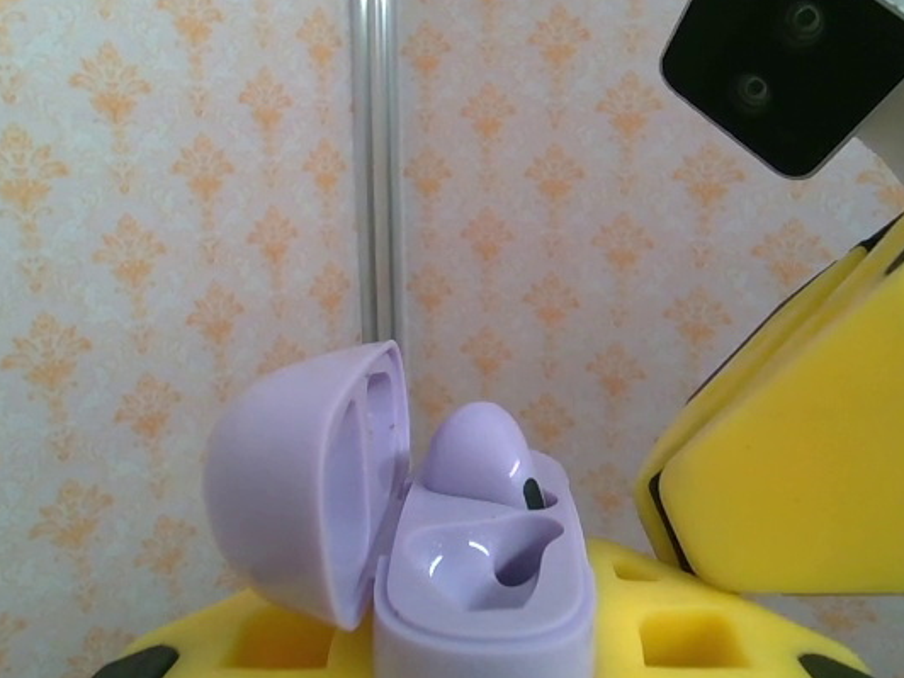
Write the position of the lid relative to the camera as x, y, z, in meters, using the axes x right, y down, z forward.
(-0.014, 0.010, 0.055)
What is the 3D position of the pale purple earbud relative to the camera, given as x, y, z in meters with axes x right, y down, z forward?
(0.000, 0.015, 0.078)
